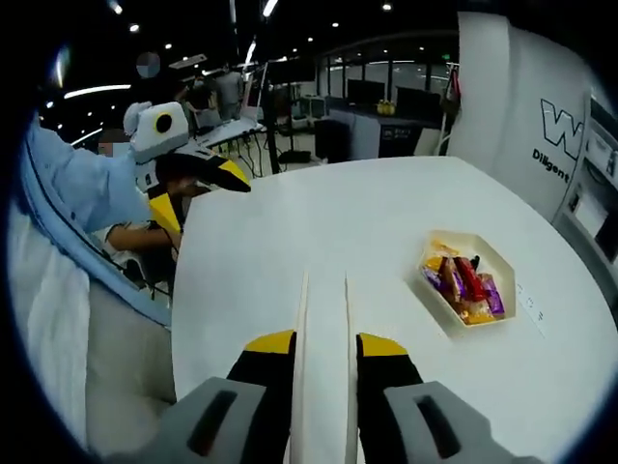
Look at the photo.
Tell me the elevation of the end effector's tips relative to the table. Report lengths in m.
0.125 m
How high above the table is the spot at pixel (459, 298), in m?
0.041 m
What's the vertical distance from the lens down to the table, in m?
0.252 m
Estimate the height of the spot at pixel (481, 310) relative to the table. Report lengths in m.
0.026 m
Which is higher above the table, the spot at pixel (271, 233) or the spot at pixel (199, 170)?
the spot at pixel (199, 170)
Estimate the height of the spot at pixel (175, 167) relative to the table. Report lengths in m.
0.190 m
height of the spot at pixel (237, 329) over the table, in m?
0.000 m
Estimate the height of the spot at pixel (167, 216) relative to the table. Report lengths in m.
0.175 m
